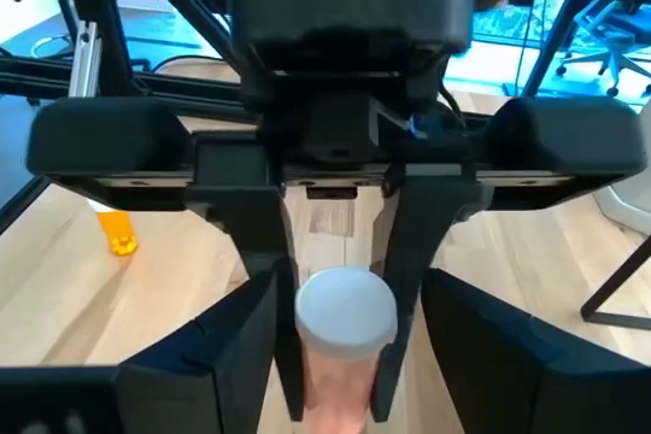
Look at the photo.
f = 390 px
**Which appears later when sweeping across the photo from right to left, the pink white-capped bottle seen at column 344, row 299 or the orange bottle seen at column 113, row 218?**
The orange bottle.

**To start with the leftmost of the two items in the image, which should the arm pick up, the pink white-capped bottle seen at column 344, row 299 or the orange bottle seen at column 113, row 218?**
The orange bottle.

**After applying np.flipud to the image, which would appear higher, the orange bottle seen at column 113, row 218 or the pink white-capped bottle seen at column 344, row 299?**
The pink white-capped bottle.

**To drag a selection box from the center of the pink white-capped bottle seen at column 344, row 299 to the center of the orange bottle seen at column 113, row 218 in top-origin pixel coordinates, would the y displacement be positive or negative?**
Negative.

